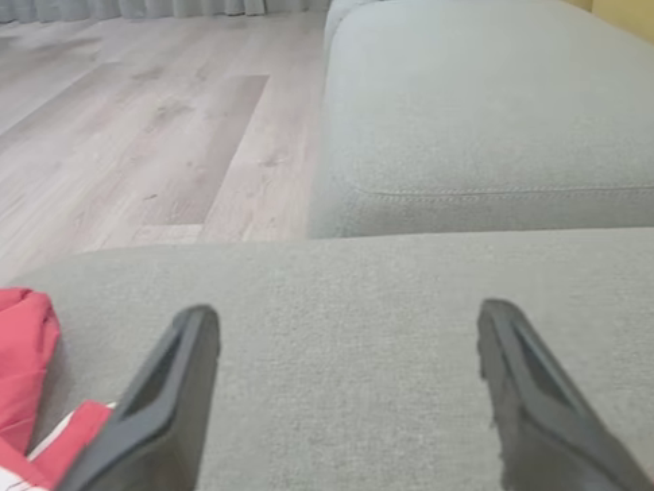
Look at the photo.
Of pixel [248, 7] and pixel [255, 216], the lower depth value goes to pixel [255, 216].
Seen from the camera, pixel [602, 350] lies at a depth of 0.3m.
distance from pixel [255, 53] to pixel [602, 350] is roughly 2.7m
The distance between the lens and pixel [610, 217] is 0.6m.
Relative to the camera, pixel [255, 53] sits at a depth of 2.8m.
